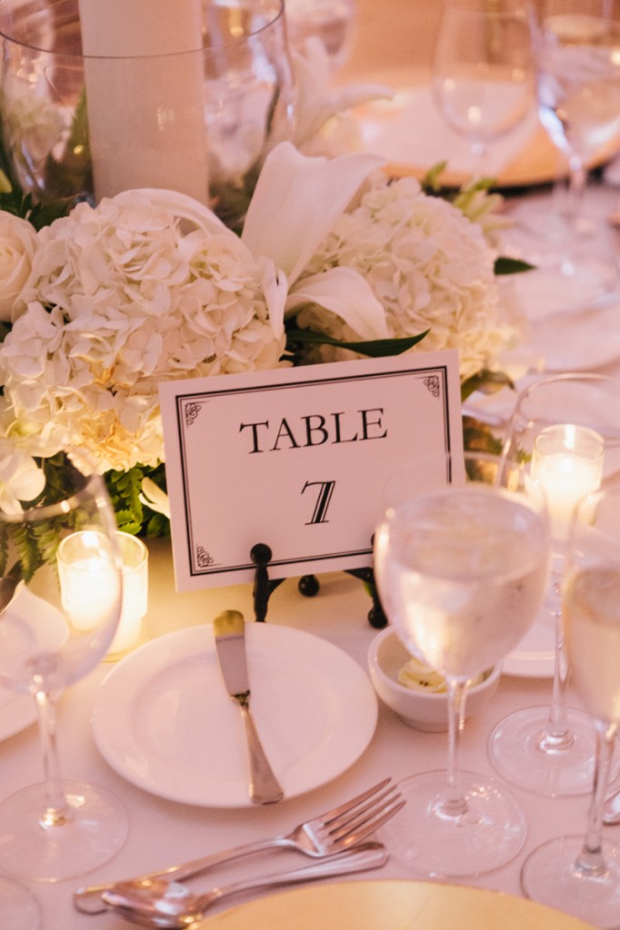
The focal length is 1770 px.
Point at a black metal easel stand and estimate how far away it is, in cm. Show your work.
Location: (305, 586)
Endpoints: (255, 576), (380, 601)
Size in the image = √((380 − 255)² + (601 − 576)²) = 127 px
Physical size ≈ 7.8 cm
Distance = focal length × physical size ÷ size in the image = 1770 × 7.8 ÷ 127 = 108.7 cm
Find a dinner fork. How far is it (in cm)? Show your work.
Location: (300, 839)
Endpoints: (74, 903), (403, 803)
Size in the image = √((403 − 74)² + (903 − 803)²) = 344 px
Physical size ≈ 17.8 cm
Distance = focal length × physical size ÷ size in the image = 1770 × 17.8 ÷ 344 = 91.6 cm
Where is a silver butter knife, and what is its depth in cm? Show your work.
Location: (241, 696)
Endpoints: (223, 612), (267, 804)
Size in the image = √((267 − 223)² + (804 − 612)²) = 197 px
Physical size ≈ 11.3 cm
Distance = focal length × physical size ÷ size in the image = 1770 × 11.3 ÷ 197 = 101.5 cm
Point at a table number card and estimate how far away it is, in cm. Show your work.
Location: (300, 460)
Endpoints: (171, 521), (459, 388)
Size in the image = √((459 − 171)² + (521 − 388)²) = 317 px
Physical size ≈ 19.2 cm
Distance = focal length × physical size ÷ size in the image = 1770 × 19.2 ÷ 317 = 107.2 cm
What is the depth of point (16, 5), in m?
1.161
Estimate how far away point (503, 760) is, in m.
0.979
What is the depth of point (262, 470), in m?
1.066
